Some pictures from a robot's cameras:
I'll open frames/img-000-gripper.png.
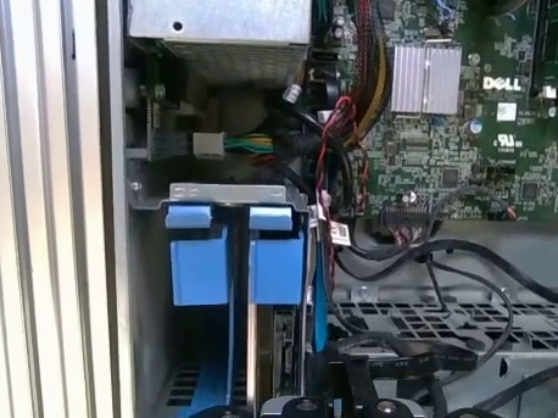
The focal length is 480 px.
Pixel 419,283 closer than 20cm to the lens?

no

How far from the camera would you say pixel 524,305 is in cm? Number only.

34.1

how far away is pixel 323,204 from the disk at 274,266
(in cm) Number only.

9.4

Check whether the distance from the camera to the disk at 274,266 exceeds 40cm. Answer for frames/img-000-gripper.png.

no

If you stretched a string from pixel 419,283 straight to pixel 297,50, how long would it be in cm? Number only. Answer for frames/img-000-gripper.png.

22.3

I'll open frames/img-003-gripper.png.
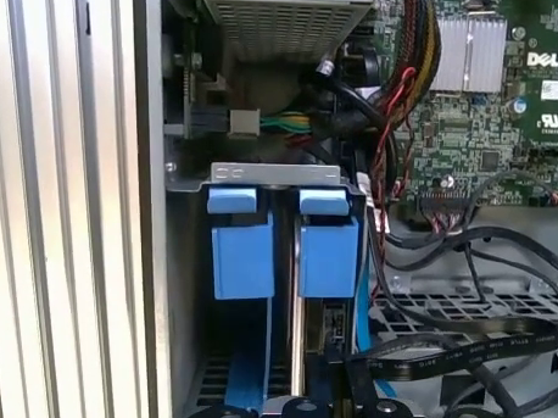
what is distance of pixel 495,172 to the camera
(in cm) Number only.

30.6

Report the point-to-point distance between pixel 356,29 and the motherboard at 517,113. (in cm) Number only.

11.5

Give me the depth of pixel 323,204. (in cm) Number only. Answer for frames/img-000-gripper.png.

27.6

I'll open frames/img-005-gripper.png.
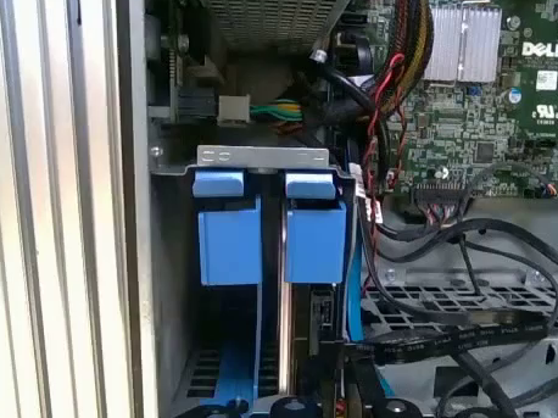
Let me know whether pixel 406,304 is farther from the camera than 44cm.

no

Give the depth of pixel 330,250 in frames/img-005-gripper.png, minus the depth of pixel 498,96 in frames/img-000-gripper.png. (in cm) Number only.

-15.2

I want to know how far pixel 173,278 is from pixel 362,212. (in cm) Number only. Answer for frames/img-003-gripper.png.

7.2

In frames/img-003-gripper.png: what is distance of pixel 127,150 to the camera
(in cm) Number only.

31.8

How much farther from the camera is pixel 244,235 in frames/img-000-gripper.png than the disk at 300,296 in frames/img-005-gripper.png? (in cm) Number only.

3.0

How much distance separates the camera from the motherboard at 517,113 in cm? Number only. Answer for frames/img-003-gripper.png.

30.0

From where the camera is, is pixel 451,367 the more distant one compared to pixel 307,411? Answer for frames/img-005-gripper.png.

yes

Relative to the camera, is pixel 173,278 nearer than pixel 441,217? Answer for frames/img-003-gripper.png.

yes

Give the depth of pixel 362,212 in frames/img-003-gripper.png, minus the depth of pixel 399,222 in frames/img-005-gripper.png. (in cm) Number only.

-14.2

